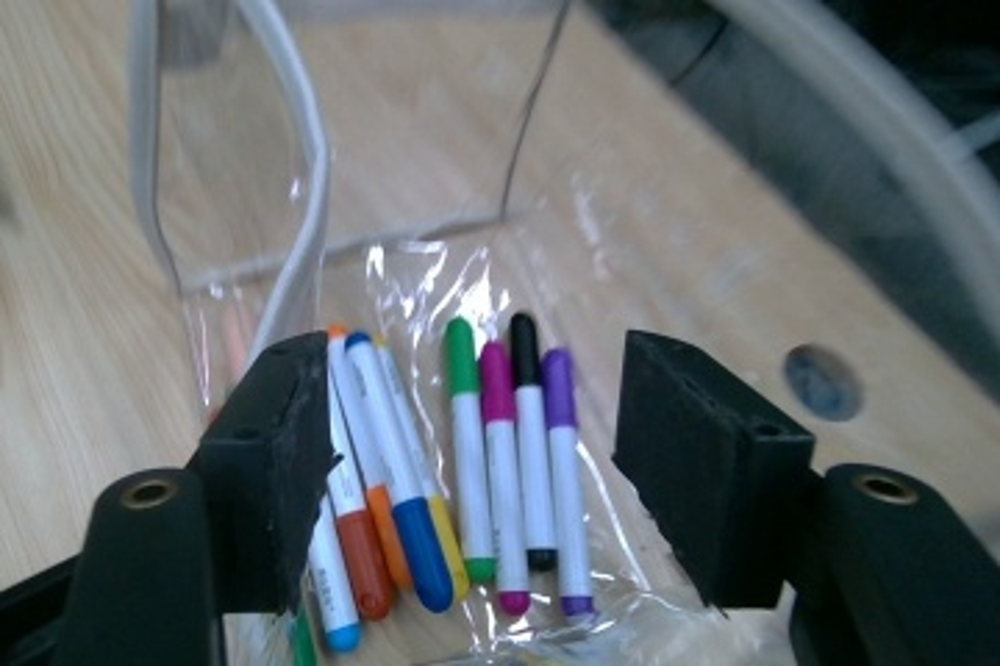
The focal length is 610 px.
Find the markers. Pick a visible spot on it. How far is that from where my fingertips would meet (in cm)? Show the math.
Where the fingertips would meet: at (471, 368), depth ≈ 11.2 cm
Markers: at (504, 459), depth ≈ 29.7 cm
Ahead = object depth - fingertip depth = 29.7 - 11.2 = 18.5 cm
Right of the fingertips ≈ 3.1 cm
Down from the fingertips ≈ 5.6 cm
Total distance = √(ahead² + right² + down²) = √(18.5² + 3.1² + 5.6²) = 19.6 cm
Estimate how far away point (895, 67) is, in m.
1.53
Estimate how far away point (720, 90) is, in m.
1.45
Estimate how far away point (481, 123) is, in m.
0.41
